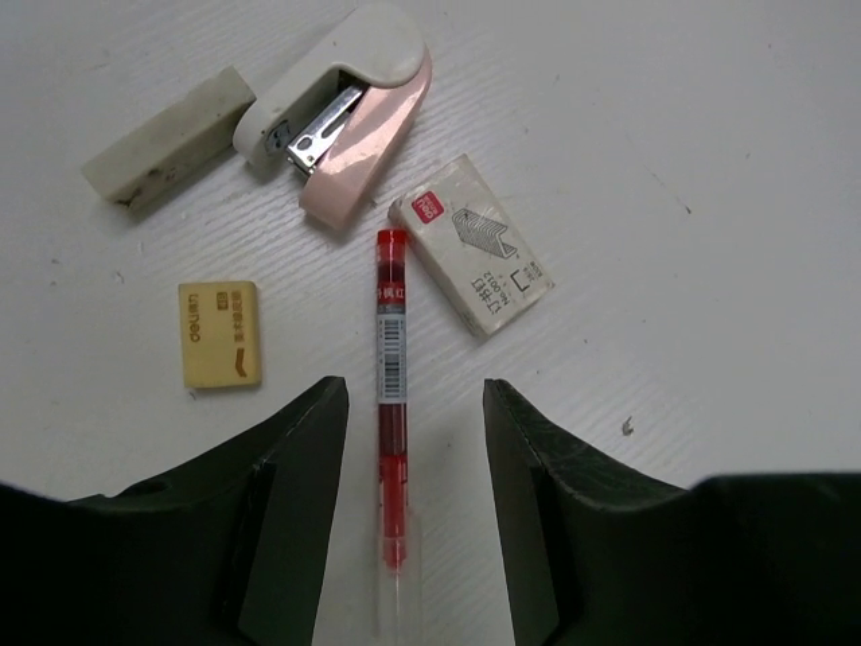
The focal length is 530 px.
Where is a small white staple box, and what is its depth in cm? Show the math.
Location: (464, 238)
Endpoints: (425, 182), (517, 314)
Apparent size = √((517 - 425)² + (314 - 182)²) = 161 px
Real size ≈ 5.3 cm
Distance from the camera = focal length × real size / apparent size = 530 × 5.3 / 161 = 17.4 cm
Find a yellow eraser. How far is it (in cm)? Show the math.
Location: (219, 316)
Endpoints: (217, 283), (223, 386)
Apparent size = √((223 - 217)² + (386 - 283)²) = 103 px
Real size ≈ 3.2 cm
Distance from the camera = focal length × real size / apparent size = 530 × 3.2 / 103 = 16.5 cm
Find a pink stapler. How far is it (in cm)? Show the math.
Location: (342, 108)
Endpoints: (297, 167), (414, 27)
Apparent size = √((414 - 297)² + (167 - 27)²) = 182 px
Real size ≈ 5.6 cm
Distance from the camera = focal length × real size / apparent size = 530 × 5.6 / 182 = 16.3 cm
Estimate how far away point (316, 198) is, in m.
0.159
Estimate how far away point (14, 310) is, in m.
0.161
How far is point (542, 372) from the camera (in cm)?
19.2
